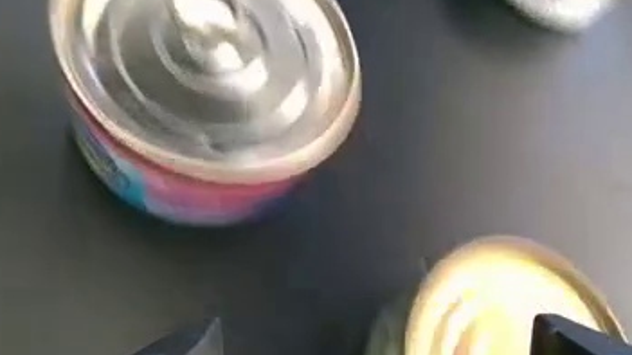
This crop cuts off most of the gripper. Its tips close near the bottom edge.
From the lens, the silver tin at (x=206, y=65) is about 15 cm away.
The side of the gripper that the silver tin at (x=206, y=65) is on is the left.
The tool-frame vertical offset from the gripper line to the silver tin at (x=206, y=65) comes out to 4 cm up.
